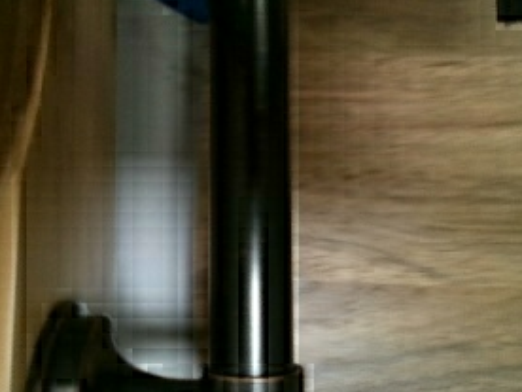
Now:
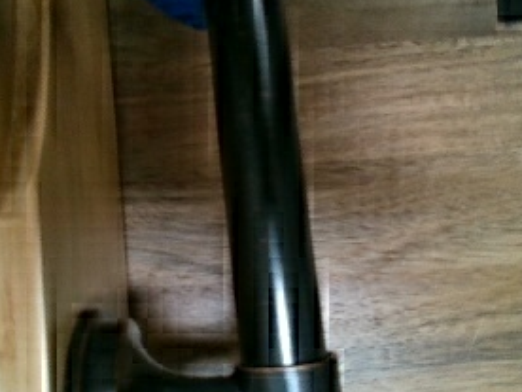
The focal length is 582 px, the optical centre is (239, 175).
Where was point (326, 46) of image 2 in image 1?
out of view
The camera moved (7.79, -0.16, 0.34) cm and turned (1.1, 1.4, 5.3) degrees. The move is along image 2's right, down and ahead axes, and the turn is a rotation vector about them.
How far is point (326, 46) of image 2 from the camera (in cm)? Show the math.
Match in image 1: out of view, so can't triangulate
Depth ≈ 22.5 cm
